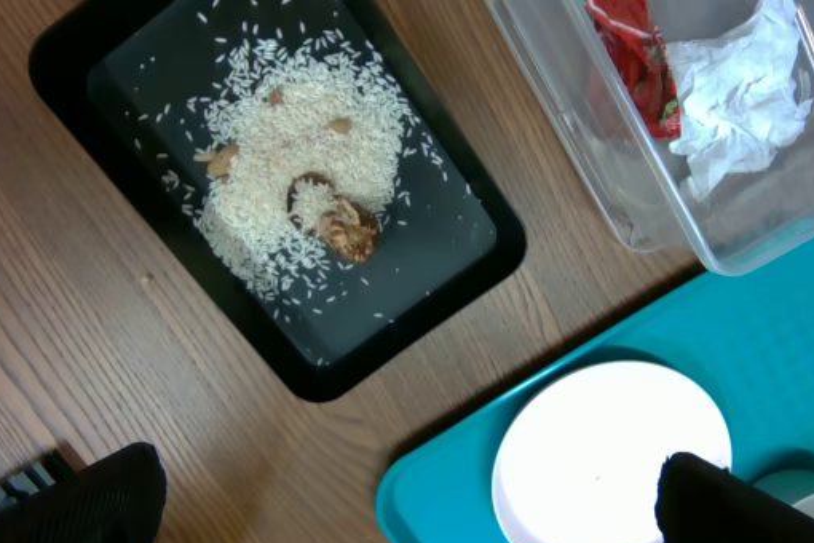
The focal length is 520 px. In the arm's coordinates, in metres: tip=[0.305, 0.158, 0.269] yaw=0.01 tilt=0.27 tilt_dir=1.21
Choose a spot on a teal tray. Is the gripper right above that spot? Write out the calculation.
Teal tray: pixel (782, 337)
Where the gripper would land: (374, 257)
Offset right in the image ≈ 0.317 m
Offset up in the image ≈ -0.063 m
Image right, in the arm's axes = (cos(yaw), sin(yaw)) = (cos(0.01), sin(0.01)) = (1.000, 0.010)
Image up, in the arm's axes = (-sin(yaw), cos(yaw)) = (-0.010, 1.000)
Move = offset right × image right + offset up × image up = 0.317 × (1.000, 0.010) + (-0.063) × (-0.010, 1.000) = (0.318, -0.060) m
Goal = tip + move = (0.305, 0.158) + (0.318, -0.060) = (0.623, 0.098) m
Distance to move = √(0.318² + (-0.060)²) = 0.324 m
Lined up (within 0.02 m)? 0.324 ≥ 0.02, so no
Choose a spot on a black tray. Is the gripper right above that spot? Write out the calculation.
Black tray: pixel (126, 45)
Where the gripper would land: (374, 257)
Offset right in the image ≈ -0.153 m
Offset up in the image ≈ 0.134 m
Image right, in the arm's axes = (cos(yaw), sin(yaw)) = (cos(0.01), sin(0.01)) = (1.000, 0.010)
Image up, in the arm's axes = (-sin(yaw), cos(yaw)) = (-0.010, 1.000)
Move = offset right × image right + offset up × image up = -0.153 × (1.000, 0.010) + 0.134 × (-0.010, 1.000) = (-0.154, 0.132) m
Goal = tip + move = (0.305, 0.158) + (-0.154, 0.132) = (0.151, 0.290) m
Distance to move = √((-0.154)² + 0.132²) = 0.203 m
Lined up (within 0.02 m)? 0.203 ≥ 0.02, so no
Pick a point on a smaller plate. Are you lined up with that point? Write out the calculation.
Smaller plate: pixel (626, 414)
Where the gripper would land: (374, 257)
Offset right in the image ≈ 0.194 m
Offset up in the image ≈ -0.122 m
Image right, in the arm's axes = (cos(yaw), sin(yaw)) = (cos(0.01), sin(0.01)) = (1.000, 0.010)
Image up, in the arm's axes = (-sin(yaw), cos(yaw)) = (-0.010, 1.000)
Move = offset right × image right + offset up × image up = 0.194 × (1.000, 0.010) + (-0.122) × (-0.010, 1.000) = (0.195, -0.120) m
Goal = tip + move = (0.305, 0.158) + (0.195, -0.120) = (0.500, 0.038) m
Distance to move = √(0.195² + (-0.120)²) = 0.229 m
Lined up (within 0.02 m)? 0.229 ≥ 0.02, so no
